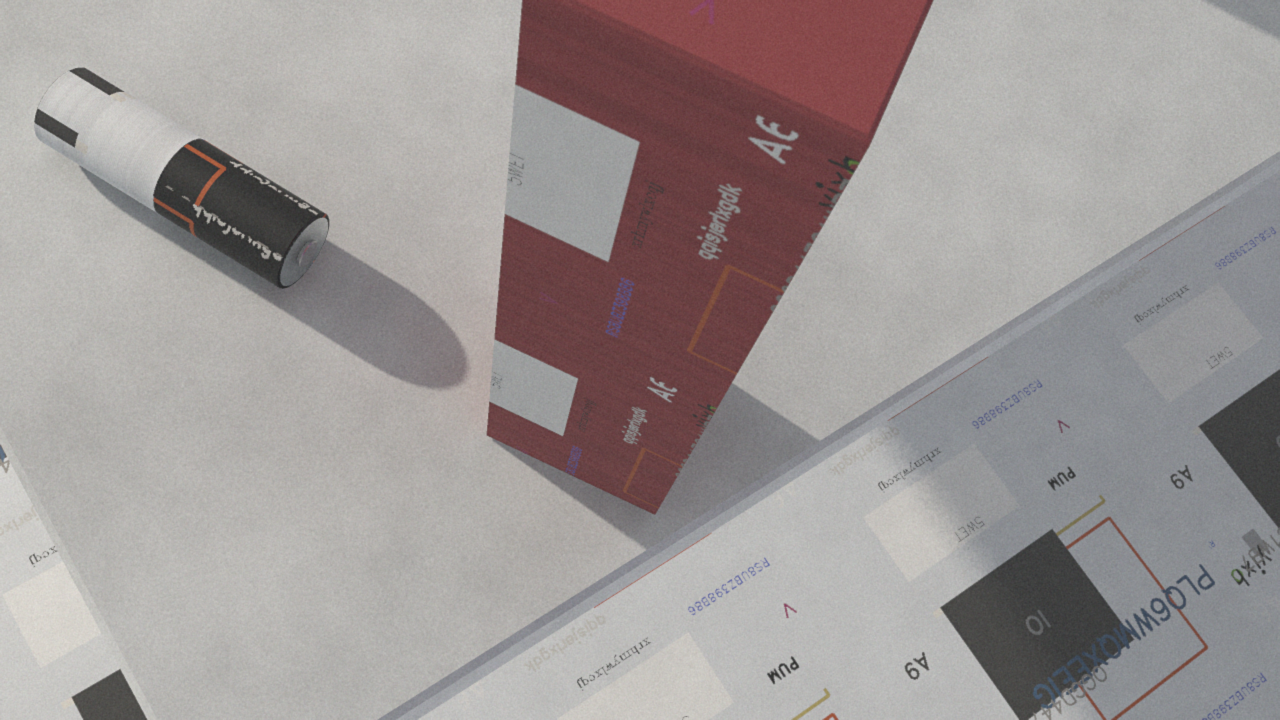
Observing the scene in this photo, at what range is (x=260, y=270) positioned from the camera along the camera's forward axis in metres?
0.313

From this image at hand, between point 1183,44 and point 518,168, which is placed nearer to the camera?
point 518,168

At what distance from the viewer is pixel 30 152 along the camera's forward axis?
1.080 feet

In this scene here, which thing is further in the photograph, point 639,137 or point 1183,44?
point 1183,44

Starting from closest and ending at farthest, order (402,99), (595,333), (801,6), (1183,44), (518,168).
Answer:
(801,6) < (518,168) < (595,333) < (402,99) < (1183,44)

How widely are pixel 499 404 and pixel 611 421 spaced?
1.29 inches

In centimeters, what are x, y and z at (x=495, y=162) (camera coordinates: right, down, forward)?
(-3.8, -5.1, 34.5)

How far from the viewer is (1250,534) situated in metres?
1.107

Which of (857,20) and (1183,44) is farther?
(1183,44)

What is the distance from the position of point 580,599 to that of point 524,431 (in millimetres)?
42

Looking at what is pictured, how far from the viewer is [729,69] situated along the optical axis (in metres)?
0.154

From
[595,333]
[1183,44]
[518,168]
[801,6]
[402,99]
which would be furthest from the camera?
[1183,44]

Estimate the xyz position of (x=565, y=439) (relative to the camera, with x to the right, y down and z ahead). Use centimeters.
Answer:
(-1.7, 1.8, 29.5)

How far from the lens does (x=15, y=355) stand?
311 mm

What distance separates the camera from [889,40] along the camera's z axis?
159 mm

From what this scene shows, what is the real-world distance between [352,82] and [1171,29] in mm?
236

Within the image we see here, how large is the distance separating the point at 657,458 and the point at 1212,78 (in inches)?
8.61

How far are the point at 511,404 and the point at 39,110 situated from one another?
0.135 m

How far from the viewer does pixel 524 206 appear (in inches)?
8.06

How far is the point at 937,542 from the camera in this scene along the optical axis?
106.9cm

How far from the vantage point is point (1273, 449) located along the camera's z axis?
1138 millimetres

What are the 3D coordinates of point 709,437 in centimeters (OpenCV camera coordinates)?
(1.7, 1.9, 32.6)

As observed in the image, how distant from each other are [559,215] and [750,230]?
3.4 centimetres
